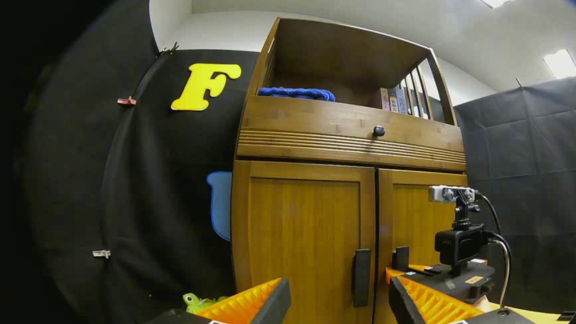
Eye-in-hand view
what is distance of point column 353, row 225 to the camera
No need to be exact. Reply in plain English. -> I'd say 14 inches.
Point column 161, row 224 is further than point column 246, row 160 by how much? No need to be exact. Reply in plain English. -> Approximately 13 inches.
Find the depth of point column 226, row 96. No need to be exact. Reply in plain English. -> 36 inches.
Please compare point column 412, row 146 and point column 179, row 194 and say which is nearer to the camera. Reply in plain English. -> The closer one is point column 412, row 146.
